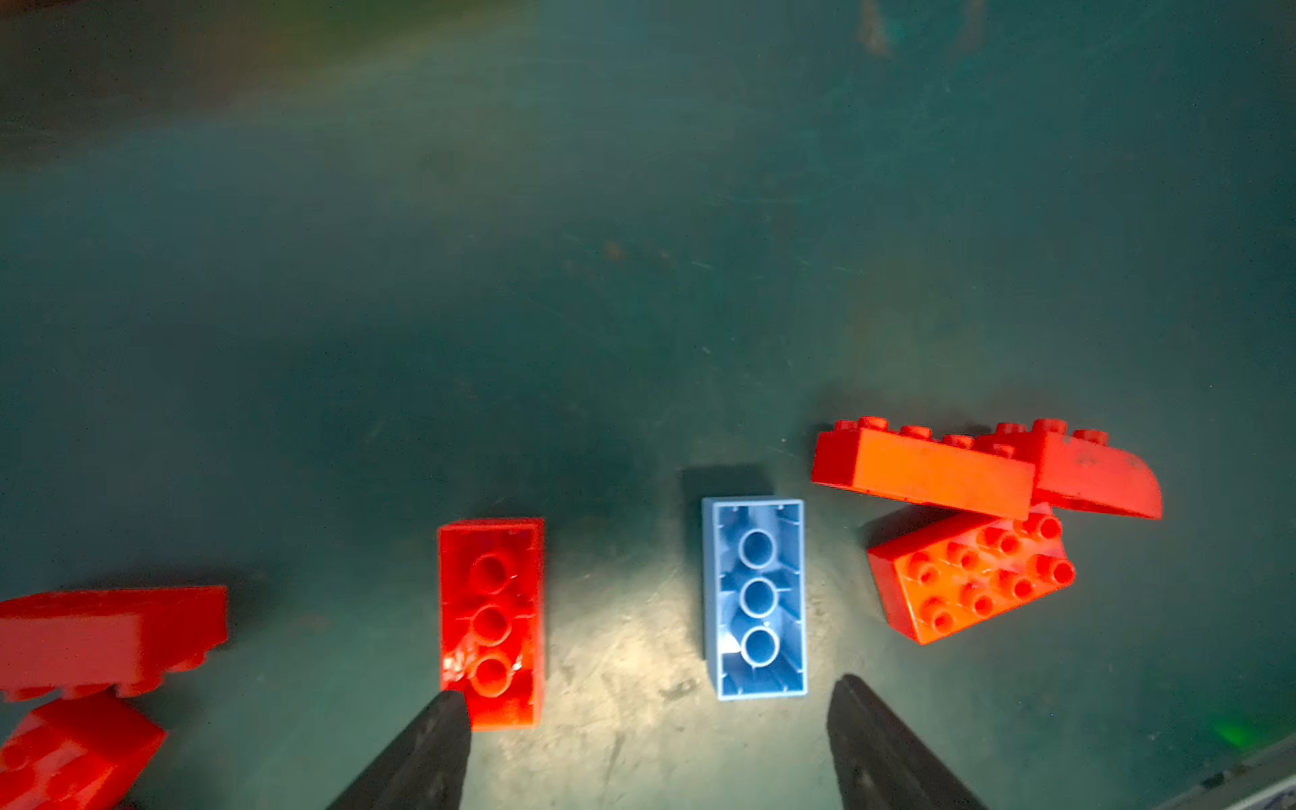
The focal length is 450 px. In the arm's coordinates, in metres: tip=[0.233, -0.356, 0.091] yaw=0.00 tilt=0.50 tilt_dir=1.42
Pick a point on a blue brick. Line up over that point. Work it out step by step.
Blue brick: pixel (753, 596)
Spot straight below the gripper: (620, 570)
Error right in the picture ~ 0.047 m
Error up in the picture ~ -0.006 m
Picture right, in the arm's axes = (cos(yaw), sin(yaw)) = (cos(0.00), sin(0.00)) = (1.000, 0.000)
Picture up, in the arm's axes = (-sin(yaw), cos(yaw)) = (0.000, 1.000)
Move = error right * picture right + error up * picture up = 0.047 * (1.000, 0.000) + (-0.006) * (0.000, 1.000) = (0.047, -0.006) m
New position = tip + move = (0.233, -0.356) + (0.047, -0.006) = (0.280, -0.362) m
Distance to move = sqrt(0.047**2 + (-0.006)**2) = 0.047 m
Already lined up (within 0.02 m)? 0.047 >= 0.02, so no
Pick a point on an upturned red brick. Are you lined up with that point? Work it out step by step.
Upturned red brick: pixel (491, 622)
Spot straight below the gripper: (620, 570)
Error right in the picture ~ -0.045 m
Error up in the picture ~ -0.010 m
Picture right, in the arm's axes = (cos(yaw), sin(yaw)) = (cos(0.00), sin(0.00)) = (1.000, 0.000)
Picture up, in the arm's axes = (-sin(yaw), cos(yaw)) = (0.000, 1.000)
Move = error right * picture right + error up * picture up = -0.045 * (1.000, 0.000) + (-0.010) * (0.000, 1.000) = (-0.045, -0.010) m
New position = tip + move = (0.233, -0.356) + (-0.045, -0.010) = (0.188, -0.366) m
Distance to move = sqrt((-0.045)**2 + (-0.010)**2) = 0.046 m
Lined up (within 0.02 m)? 0.046 >= 0.02, so no
